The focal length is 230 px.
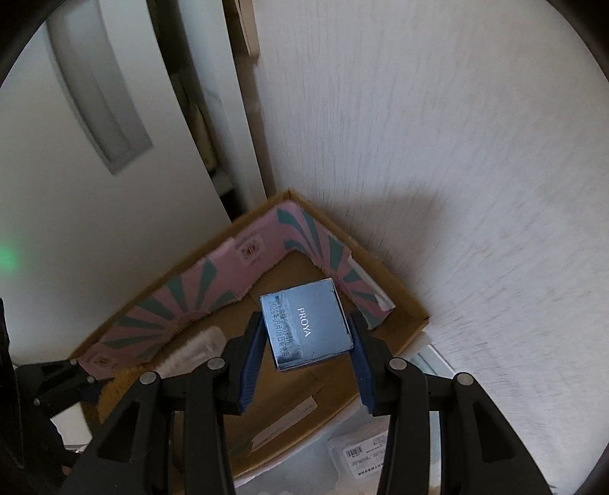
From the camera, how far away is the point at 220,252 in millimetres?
192

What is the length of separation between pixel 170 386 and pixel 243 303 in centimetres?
19.0

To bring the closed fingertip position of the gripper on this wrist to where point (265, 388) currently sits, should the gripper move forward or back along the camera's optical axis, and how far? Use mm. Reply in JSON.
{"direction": "forward", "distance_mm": 72}

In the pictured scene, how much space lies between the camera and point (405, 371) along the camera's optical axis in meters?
0.069

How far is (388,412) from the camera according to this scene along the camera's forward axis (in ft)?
0.203

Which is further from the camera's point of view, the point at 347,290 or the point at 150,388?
the point at 347,290

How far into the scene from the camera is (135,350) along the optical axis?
0.653 feet

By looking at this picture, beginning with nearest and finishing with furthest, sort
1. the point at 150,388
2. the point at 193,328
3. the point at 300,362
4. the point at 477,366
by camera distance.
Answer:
the point at 150,388 → the point at 300,362 → the point at 477,366 → the point at 193,328

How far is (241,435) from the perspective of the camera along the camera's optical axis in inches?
6.87

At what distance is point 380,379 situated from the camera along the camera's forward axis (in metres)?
0.070

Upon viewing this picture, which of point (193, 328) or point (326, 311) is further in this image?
point (193, 328)

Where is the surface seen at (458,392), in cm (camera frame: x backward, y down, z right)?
(-5.5, 4.6, 5.0)

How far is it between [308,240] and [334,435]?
19.5 cm

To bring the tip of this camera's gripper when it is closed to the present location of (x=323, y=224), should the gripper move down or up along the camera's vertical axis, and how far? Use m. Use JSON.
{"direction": "up", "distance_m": 0.061}

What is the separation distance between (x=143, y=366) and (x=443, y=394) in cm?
29.9

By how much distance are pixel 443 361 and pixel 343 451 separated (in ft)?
0.415

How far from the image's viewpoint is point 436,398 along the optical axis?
0.060 meters

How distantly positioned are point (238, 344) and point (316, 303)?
40 mm

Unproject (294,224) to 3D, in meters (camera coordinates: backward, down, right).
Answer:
(-0.218, -0.027, -0.011)

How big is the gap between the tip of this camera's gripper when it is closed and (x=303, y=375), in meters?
0.113

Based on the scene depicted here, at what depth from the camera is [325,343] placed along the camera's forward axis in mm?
97

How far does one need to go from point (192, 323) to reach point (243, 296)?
0.070 m

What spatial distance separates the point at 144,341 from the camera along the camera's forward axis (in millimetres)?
205

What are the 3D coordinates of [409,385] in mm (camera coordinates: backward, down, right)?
(-61, 42, 33)

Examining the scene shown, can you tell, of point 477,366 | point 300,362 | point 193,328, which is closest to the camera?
point 300,362

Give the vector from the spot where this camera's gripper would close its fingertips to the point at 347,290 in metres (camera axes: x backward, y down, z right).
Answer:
(-0.097, 0.000, 0.039)

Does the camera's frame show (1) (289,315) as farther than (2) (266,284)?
No
